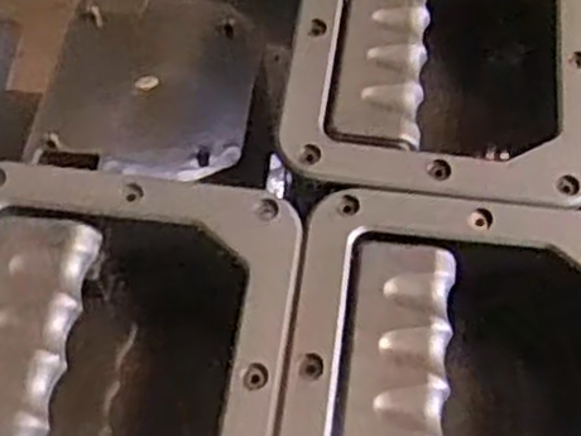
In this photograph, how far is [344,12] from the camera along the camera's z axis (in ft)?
1.322

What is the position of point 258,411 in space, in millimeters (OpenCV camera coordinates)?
(-10, 66, 323)

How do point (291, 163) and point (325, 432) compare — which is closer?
point (325, 432)

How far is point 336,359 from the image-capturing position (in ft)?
1.076

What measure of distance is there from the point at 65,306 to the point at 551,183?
0.189 meters

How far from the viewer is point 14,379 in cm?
32.8

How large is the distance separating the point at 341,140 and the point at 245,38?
0.130 metres

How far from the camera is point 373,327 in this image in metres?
0.332

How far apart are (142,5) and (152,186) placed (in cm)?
17.0

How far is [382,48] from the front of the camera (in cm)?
39.1

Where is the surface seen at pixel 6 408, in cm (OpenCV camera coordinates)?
(-9.4, 6.3, 32.4)

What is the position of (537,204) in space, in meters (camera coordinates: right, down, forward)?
(0.096, -0.005, 0.350)

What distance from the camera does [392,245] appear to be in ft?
1.141

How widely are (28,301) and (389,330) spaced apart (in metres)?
0.129

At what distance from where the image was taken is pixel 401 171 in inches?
14.28

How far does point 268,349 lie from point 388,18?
0.160 meters

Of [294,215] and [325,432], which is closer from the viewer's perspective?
[325,432]

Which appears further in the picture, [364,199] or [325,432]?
[364,199]

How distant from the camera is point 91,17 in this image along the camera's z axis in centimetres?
48.8

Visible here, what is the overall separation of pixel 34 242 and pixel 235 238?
0.073 metres

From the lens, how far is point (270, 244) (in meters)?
0.351
